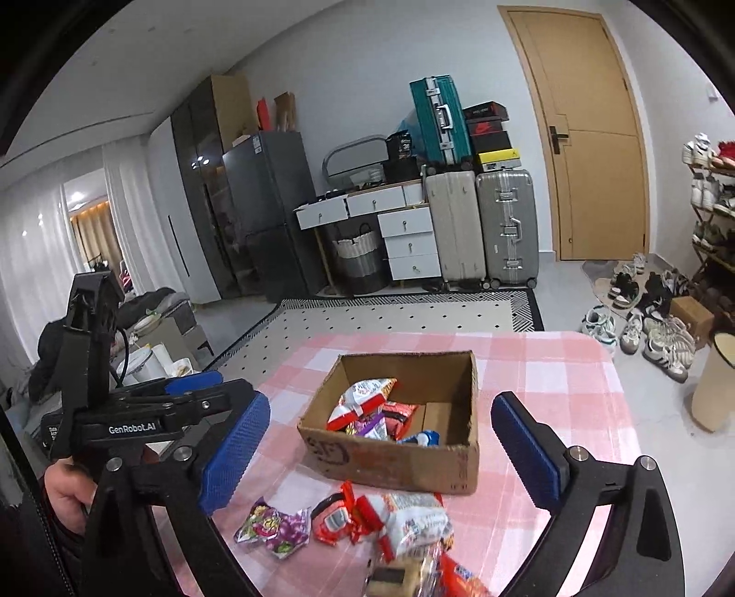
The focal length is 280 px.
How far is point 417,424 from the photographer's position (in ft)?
1.415

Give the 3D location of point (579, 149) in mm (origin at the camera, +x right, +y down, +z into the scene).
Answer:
(1714, -1458, 1639)

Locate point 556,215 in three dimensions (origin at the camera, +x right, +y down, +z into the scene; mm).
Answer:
(1560, -911, 2017)

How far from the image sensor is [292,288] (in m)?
2.690

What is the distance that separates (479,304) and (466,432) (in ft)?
5.092

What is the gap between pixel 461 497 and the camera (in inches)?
12.01

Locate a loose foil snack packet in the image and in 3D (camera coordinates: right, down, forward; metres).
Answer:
(274, 533), at (-0.131, 0.265, 0.254)

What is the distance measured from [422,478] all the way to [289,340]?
1862mm

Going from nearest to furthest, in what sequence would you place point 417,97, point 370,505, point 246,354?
point 370,505
point 417,97
point 246,354

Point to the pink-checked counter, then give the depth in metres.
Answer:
[573, 391], 0.397 metres

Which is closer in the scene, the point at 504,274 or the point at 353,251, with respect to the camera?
the point at 504,274

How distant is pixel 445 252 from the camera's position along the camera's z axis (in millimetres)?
2021

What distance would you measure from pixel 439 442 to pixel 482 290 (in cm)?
176.5

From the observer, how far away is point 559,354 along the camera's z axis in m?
0.488

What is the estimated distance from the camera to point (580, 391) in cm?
39.0

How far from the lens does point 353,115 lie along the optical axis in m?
2.146

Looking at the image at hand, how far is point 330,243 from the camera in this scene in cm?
250.1

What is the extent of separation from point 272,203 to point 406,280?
4.612 ft

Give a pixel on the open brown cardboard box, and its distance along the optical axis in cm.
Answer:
[404, 423], 41.5 cm

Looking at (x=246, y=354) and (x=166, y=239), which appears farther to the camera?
(x=166, y=239)
